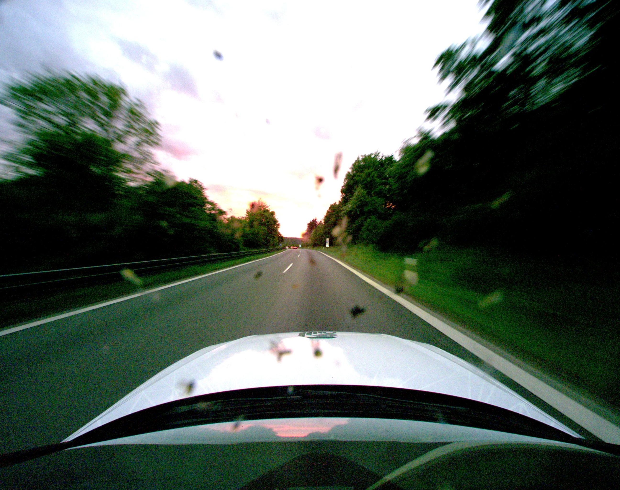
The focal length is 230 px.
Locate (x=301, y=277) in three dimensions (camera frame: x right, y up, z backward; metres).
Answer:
(-0.60, -1.56, -10.71)

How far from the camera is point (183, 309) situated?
5.67 meters

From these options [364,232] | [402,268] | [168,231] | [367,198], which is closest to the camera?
[402,268]

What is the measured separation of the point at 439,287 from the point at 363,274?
5.48 meters

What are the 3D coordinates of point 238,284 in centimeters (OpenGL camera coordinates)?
(-303, -160, -923)

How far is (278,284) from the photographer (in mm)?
9114

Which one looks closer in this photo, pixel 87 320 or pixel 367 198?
pixel 87 320

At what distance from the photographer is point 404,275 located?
914 cm

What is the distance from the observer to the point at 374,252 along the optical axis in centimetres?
1983

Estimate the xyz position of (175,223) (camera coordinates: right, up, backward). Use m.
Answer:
(-10.30, 1.46, -17.22)

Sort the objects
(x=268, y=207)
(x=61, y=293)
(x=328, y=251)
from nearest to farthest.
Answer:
1. (x=61, y=293)
2. (x=328, y=251)
3. (x=268, y=207)

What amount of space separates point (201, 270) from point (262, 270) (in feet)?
11.1

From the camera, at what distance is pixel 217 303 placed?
20.2 feet

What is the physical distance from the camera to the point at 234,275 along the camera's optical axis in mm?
11986

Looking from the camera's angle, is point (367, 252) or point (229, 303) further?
point (367, 252)

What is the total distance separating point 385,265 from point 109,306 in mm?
10228

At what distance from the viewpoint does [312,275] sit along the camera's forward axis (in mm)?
11881

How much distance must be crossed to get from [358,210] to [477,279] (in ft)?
109

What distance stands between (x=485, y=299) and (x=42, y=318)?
9.66 metres

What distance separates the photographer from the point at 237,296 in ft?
23.2

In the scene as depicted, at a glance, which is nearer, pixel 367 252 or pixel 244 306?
pixel 244 306

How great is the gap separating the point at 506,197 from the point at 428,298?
194 inches

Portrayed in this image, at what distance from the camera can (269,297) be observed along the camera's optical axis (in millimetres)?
6756
